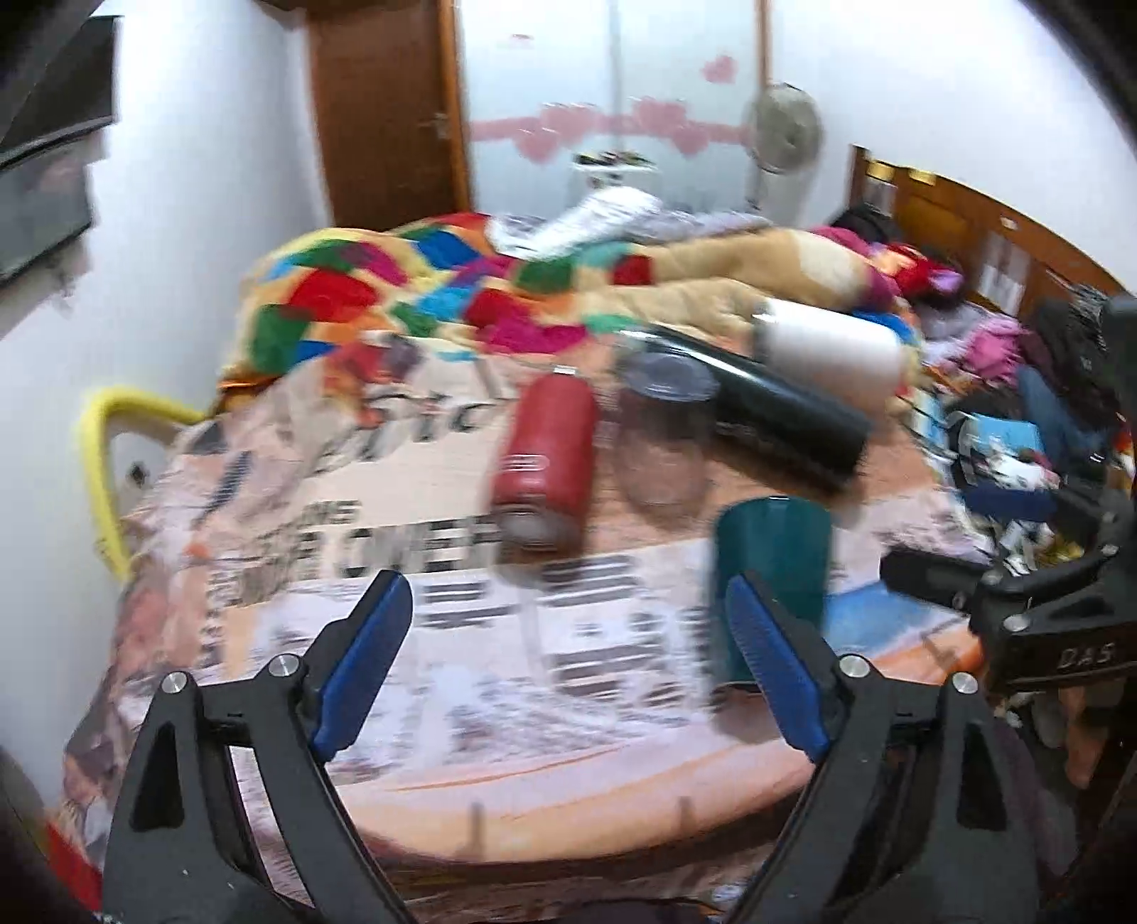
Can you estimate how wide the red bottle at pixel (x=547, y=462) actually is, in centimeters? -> 5.7 cm
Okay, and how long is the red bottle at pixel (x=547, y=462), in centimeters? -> 12.1 cm
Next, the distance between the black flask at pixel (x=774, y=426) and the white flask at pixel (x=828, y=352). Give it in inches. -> 3.7 in
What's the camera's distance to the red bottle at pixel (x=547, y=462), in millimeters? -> 235 mm
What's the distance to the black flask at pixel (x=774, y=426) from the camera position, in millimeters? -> 268 mm
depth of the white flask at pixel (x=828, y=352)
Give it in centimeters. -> 29.4 cm
